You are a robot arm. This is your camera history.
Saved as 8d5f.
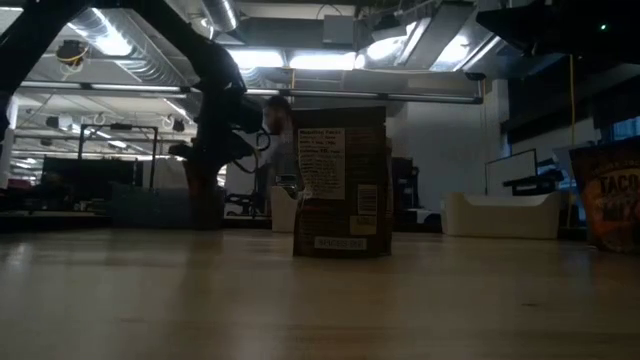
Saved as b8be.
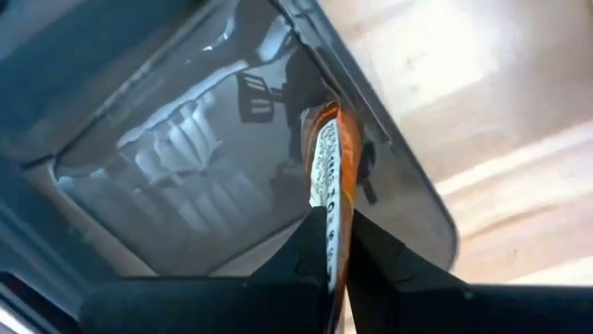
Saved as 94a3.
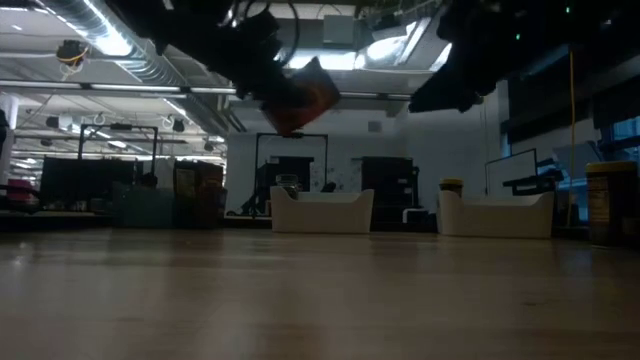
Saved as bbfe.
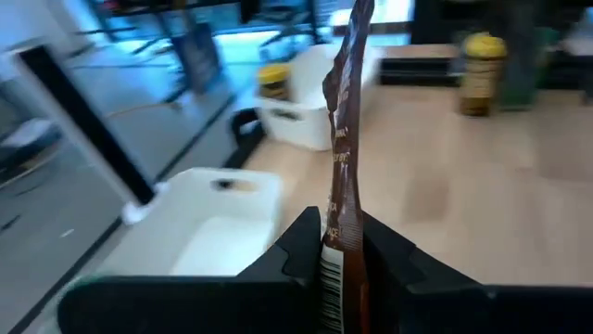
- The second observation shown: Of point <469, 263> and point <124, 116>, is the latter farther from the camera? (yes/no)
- no
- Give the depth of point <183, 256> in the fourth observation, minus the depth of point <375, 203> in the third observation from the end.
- 17.7 centimetres
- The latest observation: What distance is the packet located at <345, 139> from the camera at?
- 8.4 centimetres
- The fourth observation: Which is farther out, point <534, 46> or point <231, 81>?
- point <231, 81>
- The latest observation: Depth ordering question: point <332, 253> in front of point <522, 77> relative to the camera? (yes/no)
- yes
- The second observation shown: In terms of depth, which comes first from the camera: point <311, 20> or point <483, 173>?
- point <311, 20>
